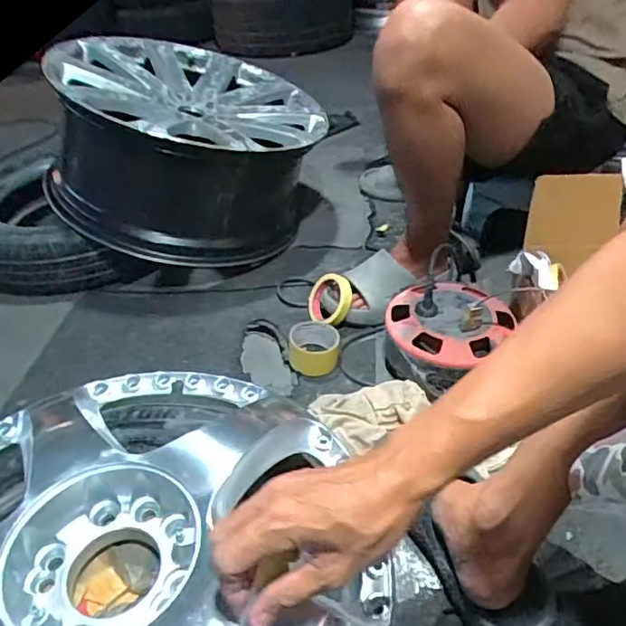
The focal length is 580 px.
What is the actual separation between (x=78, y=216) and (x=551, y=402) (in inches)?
39.55

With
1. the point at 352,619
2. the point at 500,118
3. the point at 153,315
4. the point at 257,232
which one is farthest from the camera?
the point at 257,232

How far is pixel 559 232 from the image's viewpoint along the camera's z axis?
37.48 inches

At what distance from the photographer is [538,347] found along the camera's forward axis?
354 millimetres

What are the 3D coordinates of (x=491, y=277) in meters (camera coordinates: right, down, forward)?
(0.352, -0.070, 1.137)

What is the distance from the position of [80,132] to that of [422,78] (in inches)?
26.20

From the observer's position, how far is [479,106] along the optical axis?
77.9cm

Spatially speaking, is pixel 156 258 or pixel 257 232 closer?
pixel 156 258

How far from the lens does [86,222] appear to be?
43.91 inches

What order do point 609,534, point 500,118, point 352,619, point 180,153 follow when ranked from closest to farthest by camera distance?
point 352,619 < point 609,534 < point 500,118 < point 180,153

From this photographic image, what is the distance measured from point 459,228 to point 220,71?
0.67 meters

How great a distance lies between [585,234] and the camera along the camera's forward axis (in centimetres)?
95.8

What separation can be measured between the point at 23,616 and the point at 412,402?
549 millimetres

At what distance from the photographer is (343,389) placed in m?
0.92

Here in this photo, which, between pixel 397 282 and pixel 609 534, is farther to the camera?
pixel 397 282

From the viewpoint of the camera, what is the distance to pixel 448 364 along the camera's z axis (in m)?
0.85

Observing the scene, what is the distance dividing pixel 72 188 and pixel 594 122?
94.7 cm

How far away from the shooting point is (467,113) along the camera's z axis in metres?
0.78

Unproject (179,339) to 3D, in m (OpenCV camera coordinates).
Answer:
(-0.249, 0.050, 1.076)

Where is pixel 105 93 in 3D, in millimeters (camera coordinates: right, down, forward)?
(-383, -405, 1065)

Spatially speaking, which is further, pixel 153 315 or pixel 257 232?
pixel 257 232

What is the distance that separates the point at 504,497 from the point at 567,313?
293 millimetres

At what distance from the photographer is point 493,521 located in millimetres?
581
